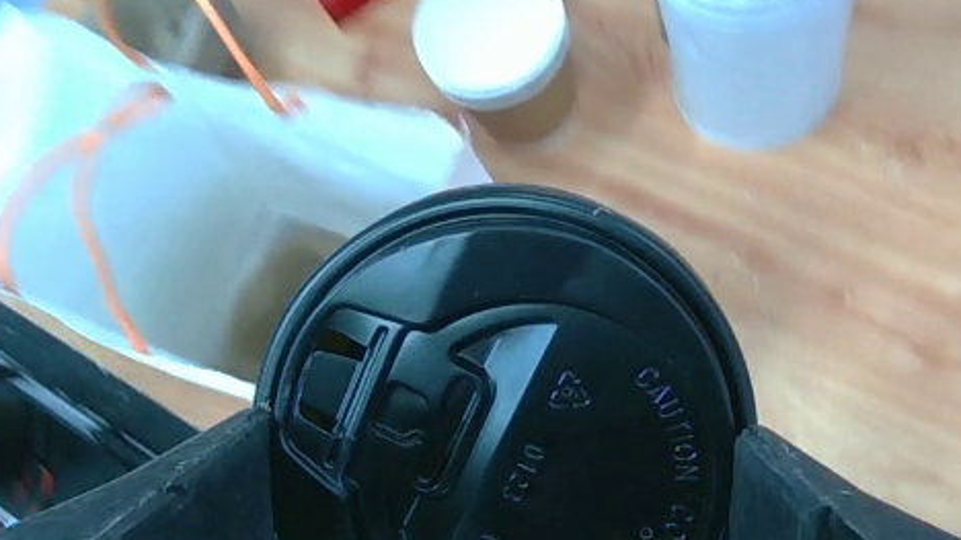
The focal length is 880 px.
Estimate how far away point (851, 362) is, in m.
0.506
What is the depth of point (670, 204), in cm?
55.9
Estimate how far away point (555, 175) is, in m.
0.583
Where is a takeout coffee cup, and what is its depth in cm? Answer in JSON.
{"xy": [508, 434], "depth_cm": 14.3}
